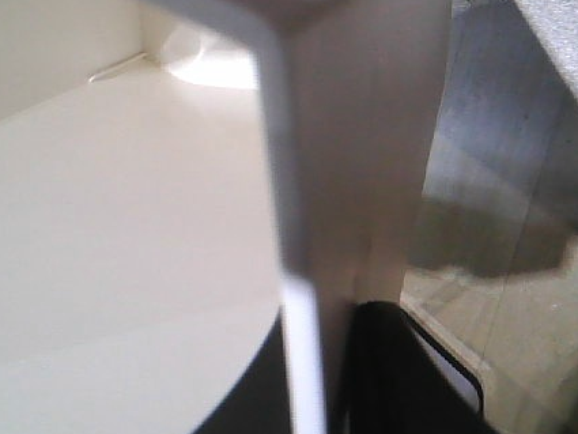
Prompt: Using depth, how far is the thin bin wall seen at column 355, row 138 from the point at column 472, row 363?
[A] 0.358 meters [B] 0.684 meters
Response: B

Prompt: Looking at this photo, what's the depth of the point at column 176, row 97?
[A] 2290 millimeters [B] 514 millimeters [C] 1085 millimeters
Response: B

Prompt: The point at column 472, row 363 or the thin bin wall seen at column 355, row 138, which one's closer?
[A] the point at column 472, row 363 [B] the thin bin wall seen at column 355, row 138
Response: B

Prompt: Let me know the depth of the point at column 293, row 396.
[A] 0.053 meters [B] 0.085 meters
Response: B

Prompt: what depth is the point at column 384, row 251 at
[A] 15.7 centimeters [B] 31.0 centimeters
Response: A

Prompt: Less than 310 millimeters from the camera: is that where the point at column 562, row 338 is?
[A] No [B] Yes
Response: A

